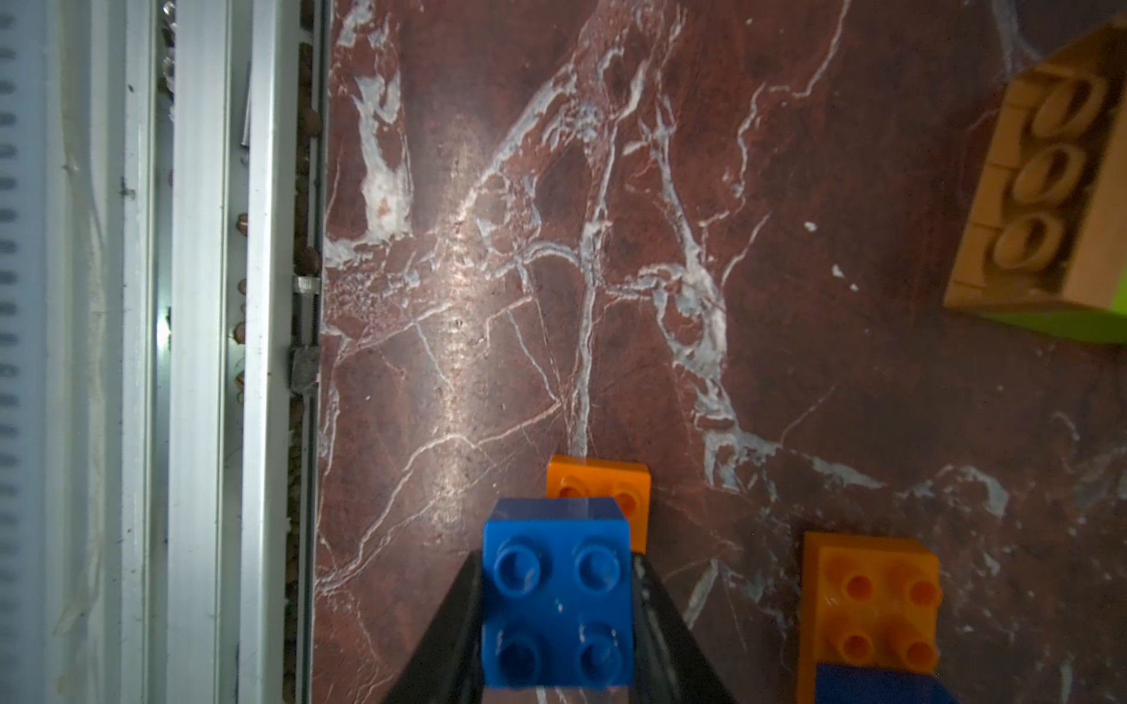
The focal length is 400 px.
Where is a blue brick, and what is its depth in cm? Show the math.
Location: (557, 629)
Edge pixels: (483, 593), (630, 593)
Size in the image = 630 - 483 = 147 px
Physical size ≈ 3.1 cm
Distance from the camera = focal length · physical size / size in the image = 400 · 3.1 / 147 = 8.4 cm
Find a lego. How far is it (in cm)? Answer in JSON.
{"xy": [870, 580], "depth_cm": 10.9}
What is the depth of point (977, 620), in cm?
12.0
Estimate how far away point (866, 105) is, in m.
0.119
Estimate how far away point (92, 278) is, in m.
0.145
